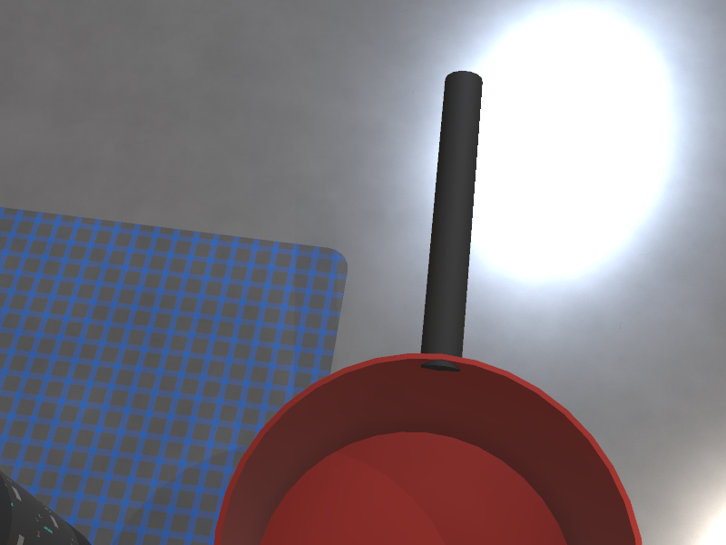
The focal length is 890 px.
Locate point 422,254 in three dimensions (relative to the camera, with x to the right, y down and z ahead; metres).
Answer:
(0.041, -0.012, 0.618)

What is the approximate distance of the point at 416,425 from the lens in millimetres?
542

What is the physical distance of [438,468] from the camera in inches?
21.34

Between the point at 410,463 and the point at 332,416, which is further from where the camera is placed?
the point at 410,463

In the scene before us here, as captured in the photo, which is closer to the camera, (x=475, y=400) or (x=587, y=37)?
(x=475, y=400)

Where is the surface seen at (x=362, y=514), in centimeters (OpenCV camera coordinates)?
(0.0, 14.4, 52.9)

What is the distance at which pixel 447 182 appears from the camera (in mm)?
488

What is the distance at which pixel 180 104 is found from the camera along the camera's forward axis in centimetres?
68.0

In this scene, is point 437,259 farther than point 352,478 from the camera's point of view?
No

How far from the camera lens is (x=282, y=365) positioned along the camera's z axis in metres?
0.578

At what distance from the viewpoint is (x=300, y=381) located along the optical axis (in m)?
0.573

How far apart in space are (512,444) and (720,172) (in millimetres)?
283

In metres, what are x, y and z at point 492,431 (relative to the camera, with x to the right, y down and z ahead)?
(0.075, 0.092, 0.517)

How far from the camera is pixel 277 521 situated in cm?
52.6

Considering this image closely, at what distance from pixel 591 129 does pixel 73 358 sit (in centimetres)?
40.7

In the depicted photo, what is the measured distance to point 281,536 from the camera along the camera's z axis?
1.714 ft

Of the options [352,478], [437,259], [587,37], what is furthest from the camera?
[587,37]

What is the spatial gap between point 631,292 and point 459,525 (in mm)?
202

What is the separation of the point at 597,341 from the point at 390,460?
16.1cm

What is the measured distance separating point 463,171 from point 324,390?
142 mm

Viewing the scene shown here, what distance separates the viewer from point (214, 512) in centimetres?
53.3

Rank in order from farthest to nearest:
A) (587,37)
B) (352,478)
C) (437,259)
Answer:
(587,37) > (352,478) > (437,259)

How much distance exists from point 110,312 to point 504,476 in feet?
0.915
